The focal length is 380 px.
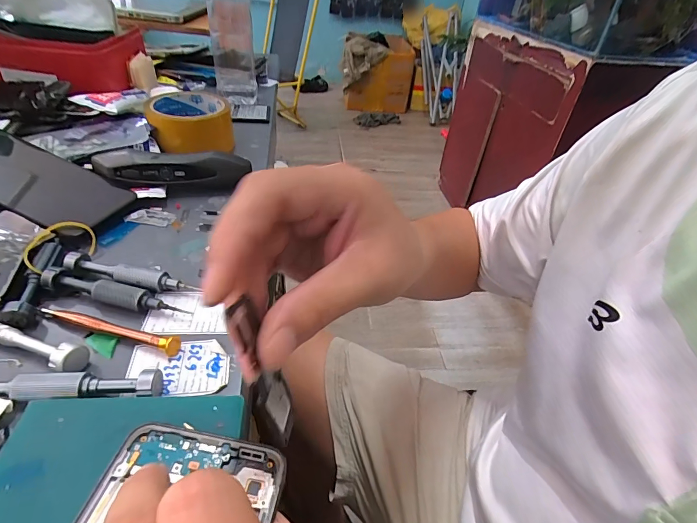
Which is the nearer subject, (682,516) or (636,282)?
(682,516)

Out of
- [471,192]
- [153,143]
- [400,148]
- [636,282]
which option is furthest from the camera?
[400,148]

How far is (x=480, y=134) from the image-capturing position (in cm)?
173.0

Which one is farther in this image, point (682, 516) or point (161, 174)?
point (161, 174)

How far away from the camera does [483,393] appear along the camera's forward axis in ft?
3.431

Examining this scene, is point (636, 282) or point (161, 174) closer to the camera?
point (636, 282)

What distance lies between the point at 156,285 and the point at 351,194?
0.586 ft

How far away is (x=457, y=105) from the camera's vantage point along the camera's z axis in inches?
63.49

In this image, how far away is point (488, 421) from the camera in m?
0.440

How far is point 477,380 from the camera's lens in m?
1.106

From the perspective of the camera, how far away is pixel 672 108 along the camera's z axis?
234mm

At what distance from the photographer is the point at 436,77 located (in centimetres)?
247.9

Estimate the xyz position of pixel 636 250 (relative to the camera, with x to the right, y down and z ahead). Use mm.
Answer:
(186, -7, 243)

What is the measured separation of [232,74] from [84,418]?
0.589 meters

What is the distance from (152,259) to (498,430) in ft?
1.197

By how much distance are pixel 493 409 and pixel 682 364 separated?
27.9cm

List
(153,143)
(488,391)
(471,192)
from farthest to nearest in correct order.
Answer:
(471,192) → (488,391) → (153,143)

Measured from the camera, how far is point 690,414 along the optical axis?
198 mm

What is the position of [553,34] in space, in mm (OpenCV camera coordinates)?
(574, -636, 1051)

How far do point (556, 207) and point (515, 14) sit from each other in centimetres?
131.2

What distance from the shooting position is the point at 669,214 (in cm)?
22.6

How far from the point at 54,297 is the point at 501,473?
39.2 cm

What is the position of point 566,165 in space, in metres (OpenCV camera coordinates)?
(0.180, -0.080, 0.310)
